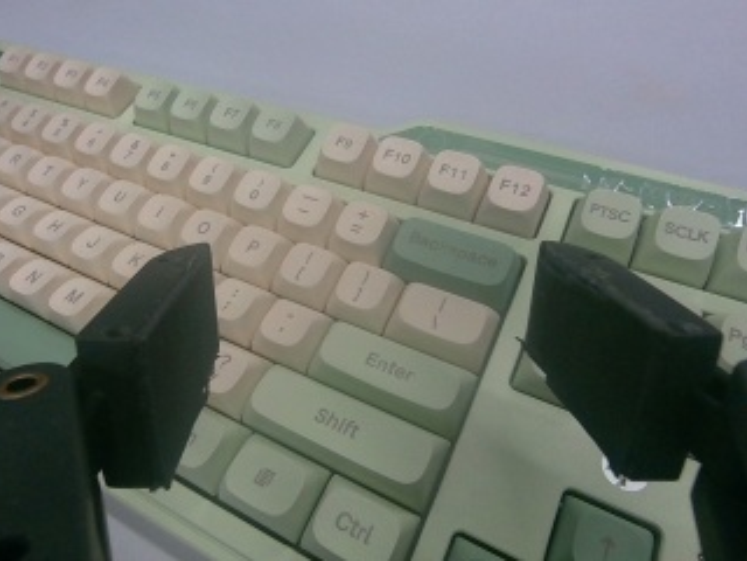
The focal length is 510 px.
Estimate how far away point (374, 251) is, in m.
0.149
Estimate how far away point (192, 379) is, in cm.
8.5
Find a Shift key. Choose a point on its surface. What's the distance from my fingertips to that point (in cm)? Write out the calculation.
Where the fingertips would meet: at (377, 310), depth ≈ 11.2 cm
Shift key: at (384, 452), depth ≈ 11.8 cm
Ahead = object depth - fingertip depth = 11.8 - 11.2 = 0.6 cm
Right of the fingertips ≈ 0.2 cm
Down from the fingertips ≈ 3.4 cm
Total distance = √(ahead² + right² + down²) = √(0.6² + 0.2² + 3.4²) = 3.5 cm
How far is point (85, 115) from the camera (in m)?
0.213
